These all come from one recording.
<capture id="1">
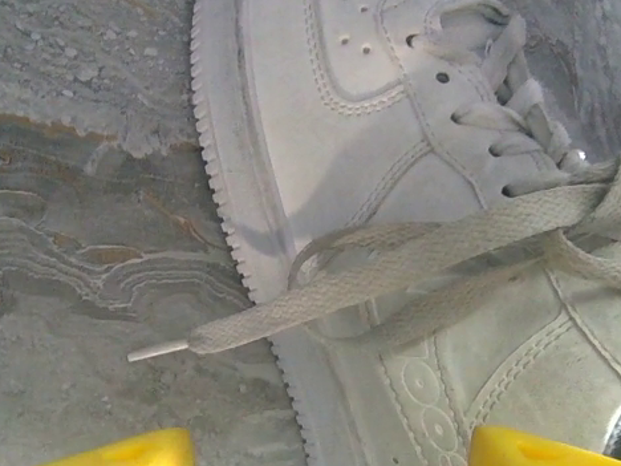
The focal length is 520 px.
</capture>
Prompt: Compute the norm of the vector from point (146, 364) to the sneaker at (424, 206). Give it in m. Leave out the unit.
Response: 0.090

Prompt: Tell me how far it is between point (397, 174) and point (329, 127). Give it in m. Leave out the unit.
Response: 0.024

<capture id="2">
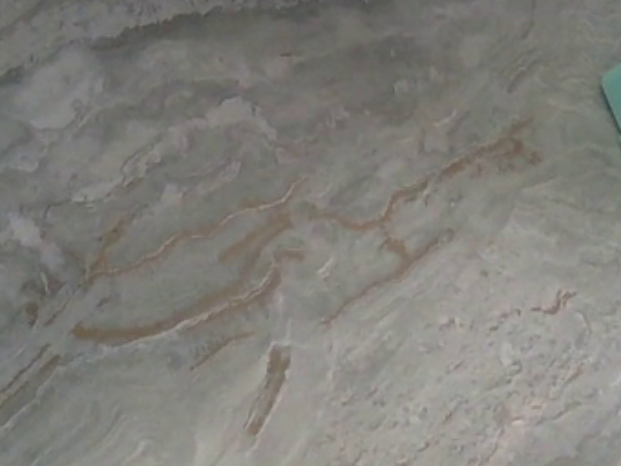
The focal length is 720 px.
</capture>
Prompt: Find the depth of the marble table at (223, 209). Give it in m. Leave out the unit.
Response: 0.192

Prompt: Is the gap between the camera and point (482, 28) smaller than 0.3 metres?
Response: Yes.

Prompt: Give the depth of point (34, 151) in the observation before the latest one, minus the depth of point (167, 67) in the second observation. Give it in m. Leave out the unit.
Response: -0.048

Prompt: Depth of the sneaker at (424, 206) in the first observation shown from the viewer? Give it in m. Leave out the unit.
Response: 0.136

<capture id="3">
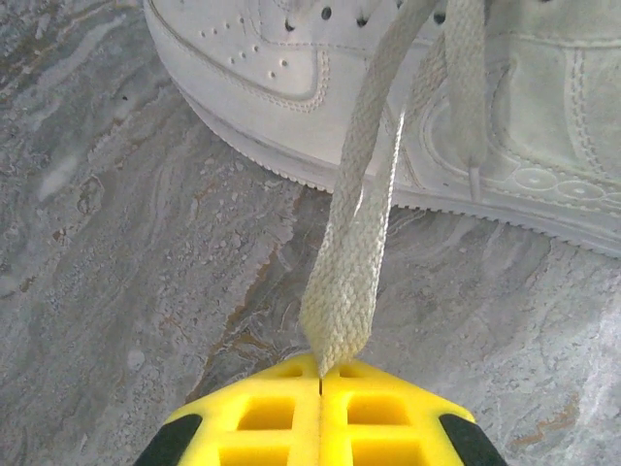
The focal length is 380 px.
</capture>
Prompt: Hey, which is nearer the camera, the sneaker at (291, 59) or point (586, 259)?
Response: sneaker at (291, 59)

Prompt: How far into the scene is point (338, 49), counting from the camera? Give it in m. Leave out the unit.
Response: 0.121

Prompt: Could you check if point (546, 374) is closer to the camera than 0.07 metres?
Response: No.

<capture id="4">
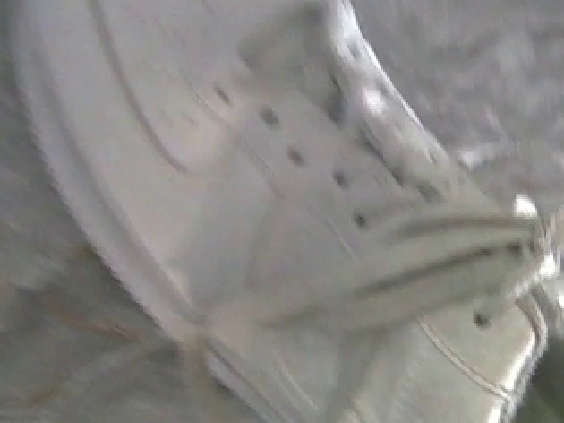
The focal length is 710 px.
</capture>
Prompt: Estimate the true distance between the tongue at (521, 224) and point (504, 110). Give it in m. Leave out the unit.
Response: 0.150

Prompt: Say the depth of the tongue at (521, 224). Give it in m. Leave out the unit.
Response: 0.155

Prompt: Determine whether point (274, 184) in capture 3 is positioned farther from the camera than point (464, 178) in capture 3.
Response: Yes.

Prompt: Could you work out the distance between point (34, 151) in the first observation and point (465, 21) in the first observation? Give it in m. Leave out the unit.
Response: 0.129

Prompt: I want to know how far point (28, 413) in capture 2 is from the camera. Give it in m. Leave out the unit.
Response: 0.171

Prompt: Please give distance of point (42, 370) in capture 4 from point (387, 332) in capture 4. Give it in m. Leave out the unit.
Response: 0.113

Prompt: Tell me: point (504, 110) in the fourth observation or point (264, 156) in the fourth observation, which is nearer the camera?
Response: point (264, 156) in the fourth observation

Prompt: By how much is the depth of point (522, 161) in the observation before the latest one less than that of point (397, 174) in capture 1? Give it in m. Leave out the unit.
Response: 0.033

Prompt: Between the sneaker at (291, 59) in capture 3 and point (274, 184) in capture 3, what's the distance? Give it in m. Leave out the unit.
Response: 0.071

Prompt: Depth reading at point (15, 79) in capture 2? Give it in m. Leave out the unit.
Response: 0.186

